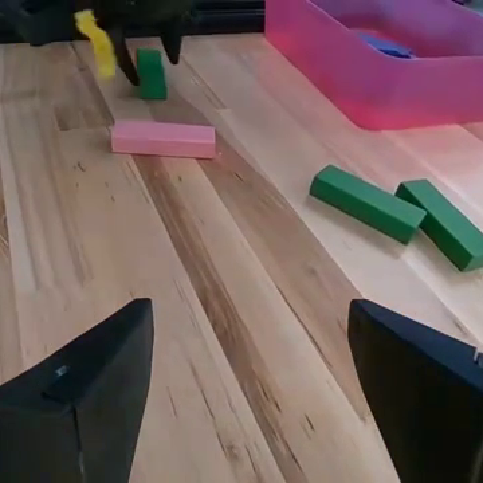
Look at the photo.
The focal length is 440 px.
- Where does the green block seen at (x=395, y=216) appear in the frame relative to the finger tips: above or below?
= above
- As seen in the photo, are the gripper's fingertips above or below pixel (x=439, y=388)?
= above
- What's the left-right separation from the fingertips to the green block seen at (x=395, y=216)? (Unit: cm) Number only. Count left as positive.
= -9.9
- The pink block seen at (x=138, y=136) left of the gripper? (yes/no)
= yes
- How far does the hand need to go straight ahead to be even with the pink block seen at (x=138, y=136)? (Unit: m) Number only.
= 0.224
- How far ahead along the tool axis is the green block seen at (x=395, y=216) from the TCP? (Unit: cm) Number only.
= 17.0
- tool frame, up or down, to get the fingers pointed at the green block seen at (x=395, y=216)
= down
